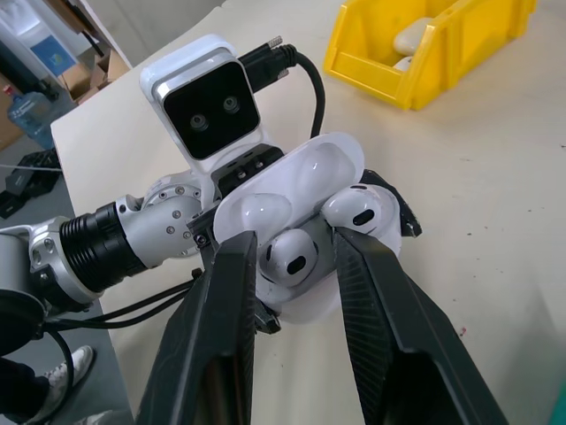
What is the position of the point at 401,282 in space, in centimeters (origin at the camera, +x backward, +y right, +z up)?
(-6.9, 2.4, -1.4)

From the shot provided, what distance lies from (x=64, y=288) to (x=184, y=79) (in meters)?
0.160

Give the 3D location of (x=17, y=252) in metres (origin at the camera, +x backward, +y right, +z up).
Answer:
(-0.222, -0.168, -0.026)

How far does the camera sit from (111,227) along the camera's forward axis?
0.751 ft

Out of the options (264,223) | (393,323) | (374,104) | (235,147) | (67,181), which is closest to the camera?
(393,323)

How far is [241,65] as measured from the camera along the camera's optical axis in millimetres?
161

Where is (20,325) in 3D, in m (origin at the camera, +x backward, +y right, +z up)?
(-0.212, -0.158, -0.069)

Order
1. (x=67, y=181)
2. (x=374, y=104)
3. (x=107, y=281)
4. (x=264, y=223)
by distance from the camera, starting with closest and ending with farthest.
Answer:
1. (x=264, y=223)
2. (x=107, y=281)
3. (x=374, y=104)
4. (x=67, y=181)

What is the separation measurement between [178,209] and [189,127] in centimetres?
8.1

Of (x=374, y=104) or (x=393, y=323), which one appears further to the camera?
(x=374, y=104)

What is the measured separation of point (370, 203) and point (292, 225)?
2.5 centimetres

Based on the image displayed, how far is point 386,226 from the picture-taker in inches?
4.33

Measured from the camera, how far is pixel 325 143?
11.3 centimetres

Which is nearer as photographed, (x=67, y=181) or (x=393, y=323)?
(x=393, y=323)

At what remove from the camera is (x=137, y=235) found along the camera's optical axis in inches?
9.01

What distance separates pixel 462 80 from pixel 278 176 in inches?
11.25

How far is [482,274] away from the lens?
21.0 cm

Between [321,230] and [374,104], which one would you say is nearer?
[321,230]

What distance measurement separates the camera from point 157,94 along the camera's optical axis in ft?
0.498

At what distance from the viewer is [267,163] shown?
18.3cm

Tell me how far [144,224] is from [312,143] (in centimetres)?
15.5

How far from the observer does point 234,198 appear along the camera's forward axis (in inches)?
4.39

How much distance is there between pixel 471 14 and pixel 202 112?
0.251 metres
